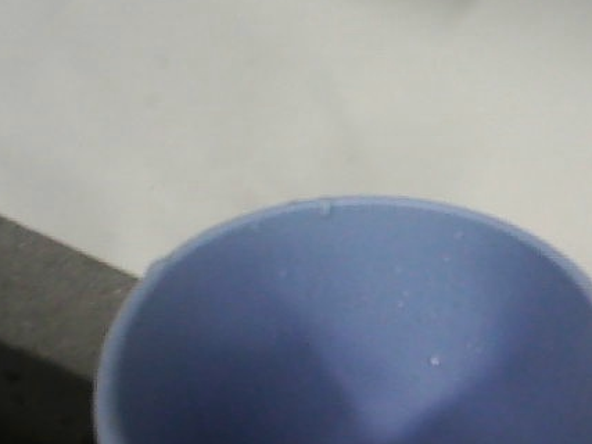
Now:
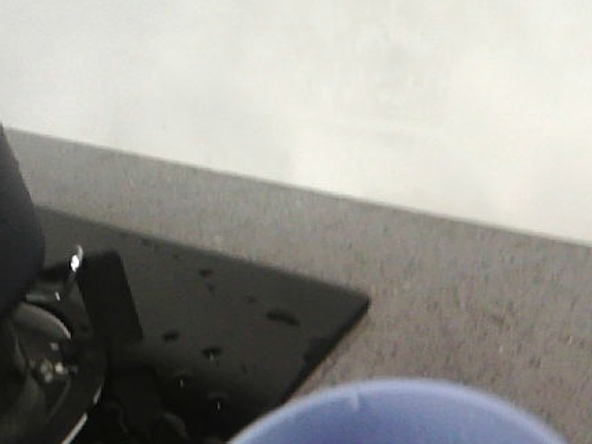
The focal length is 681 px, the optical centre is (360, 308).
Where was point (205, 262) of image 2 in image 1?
[4, 360]
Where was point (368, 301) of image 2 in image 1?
hidden
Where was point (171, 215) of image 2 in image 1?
out of view
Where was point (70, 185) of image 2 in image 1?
out of view
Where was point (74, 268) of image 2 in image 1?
out of view
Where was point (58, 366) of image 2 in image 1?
out of view
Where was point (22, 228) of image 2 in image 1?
out of view
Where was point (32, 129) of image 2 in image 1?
out of view
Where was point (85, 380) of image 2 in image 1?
out of view
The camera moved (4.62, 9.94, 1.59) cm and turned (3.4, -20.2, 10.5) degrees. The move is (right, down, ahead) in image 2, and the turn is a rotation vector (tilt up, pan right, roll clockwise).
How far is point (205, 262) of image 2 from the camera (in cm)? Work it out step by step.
In image 1: (4, 360)
Lens distortion: small
Without the rotation = (4, 360) rotated by (-3.4, 20.2, -10.5) degrees = (286, 431)
Shift in y = 431 - 262 = 169 px
Pixels from centre = 431 - 308 = 123 px
Depth = (focal length * move down - pixels from centre * move ahead) / shift = (681 * 9.94 - 123 * 1.59) / 169 = (6769.14 - 195.57) / 169 = 6573.57 / 169 = 38.9 cm
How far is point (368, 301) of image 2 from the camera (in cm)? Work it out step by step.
In image 1: hidden, so can't triangulate
Estimated depth: about 35.6 cm
